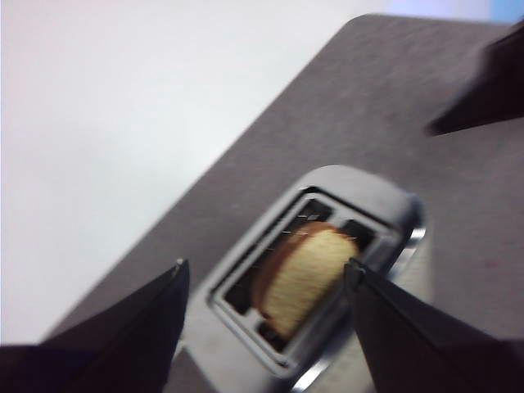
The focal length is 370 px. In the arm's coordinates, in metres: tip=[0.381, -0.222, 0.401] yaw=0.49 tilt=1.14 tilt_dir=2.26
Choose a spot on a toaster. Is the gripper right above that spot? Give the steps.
Toaster: pixel (334, 310)
Where the gripper would land: below the picture
Gap right in the picture ≈ -0.021 m
Gap up in the picture ≈ 0.076 m
Picture right, in the arm's axes = (cos(yaw), sin(yaw)) = (cos(0.49), sin(0.49)) = (0.882, 0.471)
Picture up, in the arm's axes = (-sin(yaw), cos(yaw)) = (-0.471, 0.882)
Move = gap right × picture right + gap up × picture up = -0.021 × (0.882, 0.471) + 0.076 × (-0.471, 0.882) = (-0.054, 0.057) m
Goal = tip + move = (0.381, -0.222) + (-0.054, 0.057) = (0.327, -0.165) m
Length of the move = √((-0.054)² + 0.057²) = 0.079 m
Lined up (within 0.02 m)? 0.079 ≥ 0.02, so no
